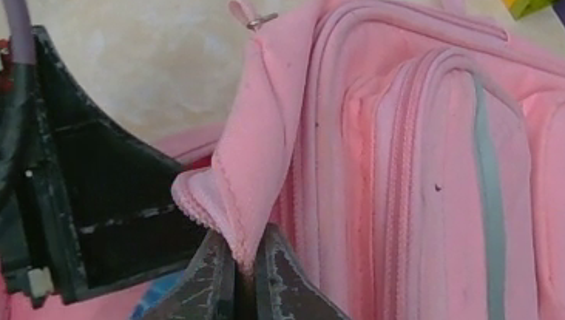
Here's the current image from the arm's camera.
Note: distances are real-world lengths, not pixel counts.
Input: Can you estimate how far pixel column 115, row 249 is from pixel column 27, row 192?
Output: about 3.8 centimetres
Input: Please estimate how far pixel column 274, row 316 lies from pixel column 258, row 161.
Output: about 5.8 centimetres
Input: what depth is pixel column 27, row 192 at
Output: about 22.8 centimetres
